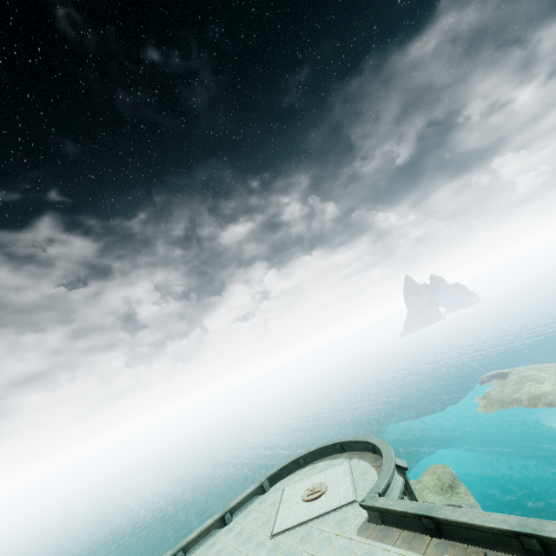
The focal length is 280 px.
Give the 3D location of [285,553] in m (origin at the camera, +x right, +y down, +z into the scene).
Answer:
(0.39, 14.69, 14.80)

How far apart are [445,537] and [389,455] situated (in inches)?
258

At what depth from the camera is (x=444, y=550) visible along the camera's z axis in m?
10.9

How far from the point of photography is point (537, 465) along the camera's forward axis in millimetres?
30422

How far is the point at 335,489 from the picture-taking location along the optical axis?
1848cm

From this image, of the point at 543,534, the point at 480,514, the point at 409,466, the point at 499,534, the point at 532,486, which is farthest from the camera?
the point at 409,466

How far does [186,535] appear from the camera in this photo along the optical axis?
59.0m

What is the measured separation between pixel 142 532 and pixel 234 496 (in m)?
25.6

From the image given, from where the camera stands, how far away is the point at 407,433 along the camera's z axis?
171 ft

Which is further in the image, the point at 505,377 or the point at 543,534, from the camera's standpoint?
the point at 505,377

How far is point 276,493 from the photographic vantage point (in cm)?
2205

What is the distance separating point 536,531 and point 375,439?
42.1 feet

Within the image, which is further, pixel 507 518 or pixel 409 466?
pixel 409 466

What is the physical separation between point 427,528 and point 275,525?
9996mm

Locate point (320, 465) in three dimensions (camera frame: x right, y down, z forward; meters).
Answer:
(3.55, 15.77, 23.42)

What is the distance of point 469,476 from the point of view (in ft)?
107

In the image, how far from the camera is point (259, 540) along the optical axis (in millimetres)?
16953

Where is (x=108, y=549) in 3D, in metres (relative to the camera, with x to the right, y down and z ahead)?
(-44.75, 71.53, 73.25)

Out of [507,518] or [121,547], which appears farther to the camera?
[121,547]

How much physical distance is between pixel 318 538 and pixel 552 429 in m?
37.3

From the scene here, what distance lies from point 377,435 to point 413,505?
58.2 metres

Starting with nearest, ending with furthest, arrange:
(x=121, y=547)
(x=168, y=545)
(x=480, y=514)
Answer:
(x=480, y=514)
(x=168, y=545)
(x=121, y=547)

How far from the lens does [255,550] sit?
1620 centimetres
